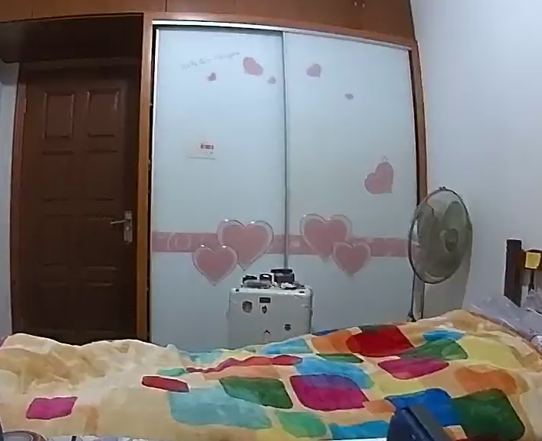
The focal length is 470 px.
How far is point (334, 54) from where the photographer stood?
2.481m

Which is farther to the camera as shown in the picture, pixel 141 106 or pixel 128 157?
pixel 128 157

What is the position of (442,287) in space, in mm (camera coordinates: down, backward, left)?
(322, -2294, -903)

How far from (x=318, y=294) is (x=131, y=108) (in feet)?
5.389

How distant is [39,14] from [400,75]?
2036 mm

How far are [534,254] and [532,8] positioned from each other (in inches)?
38.85

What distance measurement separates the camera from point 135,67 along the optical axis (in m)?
2.850

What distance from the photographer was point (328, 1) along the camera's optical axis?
2470 mm

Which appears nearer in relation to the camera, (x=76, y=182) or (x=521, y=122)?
(x=521, y=122)

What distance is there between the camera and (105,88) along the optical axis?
281.3cm

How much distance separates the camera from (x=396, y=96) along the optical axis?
8.331 feet

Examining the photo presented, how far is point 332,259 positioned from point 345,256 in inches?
2.73

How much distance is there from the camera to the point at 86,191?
2758 mm

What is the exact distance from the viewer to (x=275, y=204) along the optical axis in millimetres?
2388

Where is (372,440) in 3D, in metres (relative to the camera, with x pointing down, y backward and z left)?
(0.243, -0.476, -0.122)

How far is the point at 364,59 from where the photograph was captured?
2.514 metres

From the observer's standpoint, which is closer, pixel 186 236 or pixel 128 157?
pixel 186 236

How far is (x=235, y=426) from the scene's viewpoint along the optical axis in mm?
718

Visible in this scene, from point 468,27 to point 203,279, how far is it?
1.864 meters

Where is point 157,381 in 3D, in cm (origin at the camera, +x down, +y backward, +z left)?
(30.8, -83.2, 21.3)

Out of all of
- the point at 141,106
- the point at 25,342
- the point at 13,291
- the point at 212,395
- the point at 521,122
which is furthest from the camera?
the point at 13,291

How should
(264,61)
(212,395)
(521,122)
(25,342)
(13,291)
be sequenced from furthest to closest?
(13,291) > (264,61) > (521,122) > (25,342) > (212,395)

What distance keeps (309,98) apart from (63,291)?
6.206 feet
